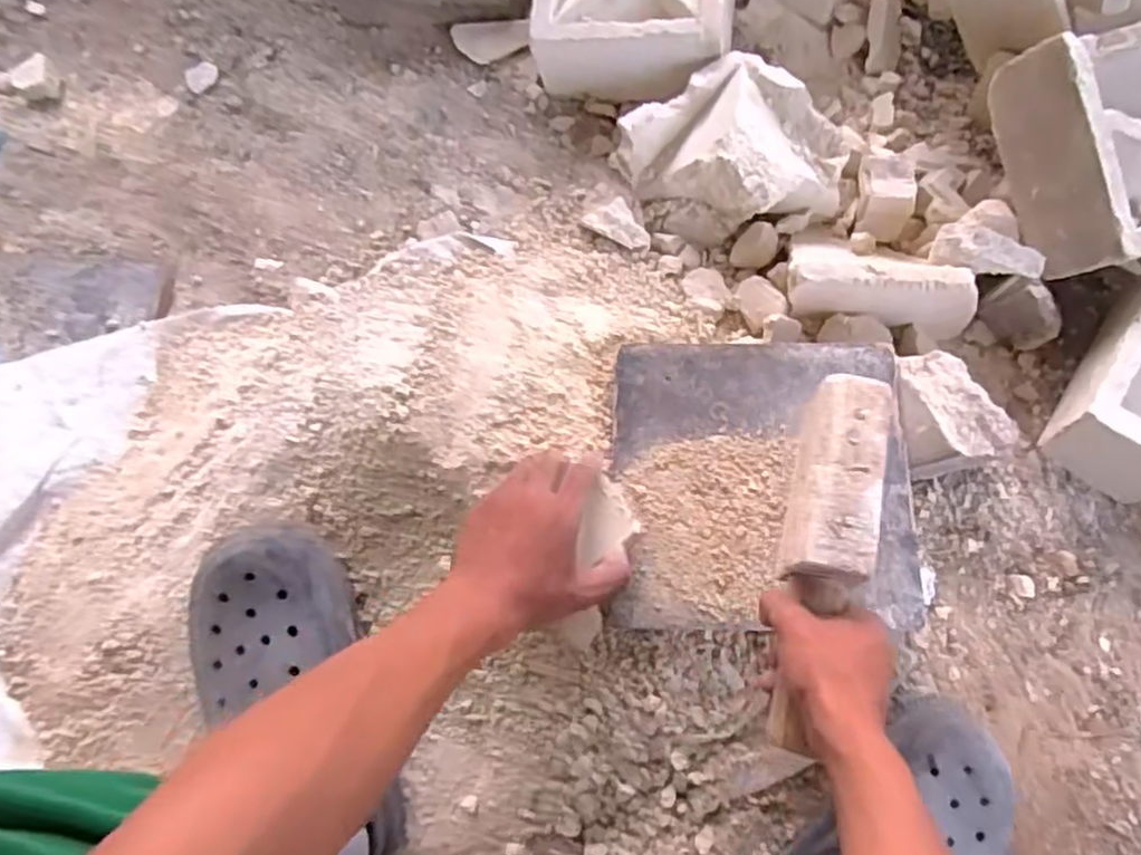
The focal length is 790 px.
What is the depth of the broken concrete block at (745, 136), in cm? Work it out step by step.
Opposite edges: (635, 196), (808, 92)
Physical size ≈ 20.6 cm
Size in the image = √((808 - 635)² + (196 - 92)²) = 202 px
Depth = focal length · physical size / size in the image = 790 · 20.6 / 202 = 80.6 cm
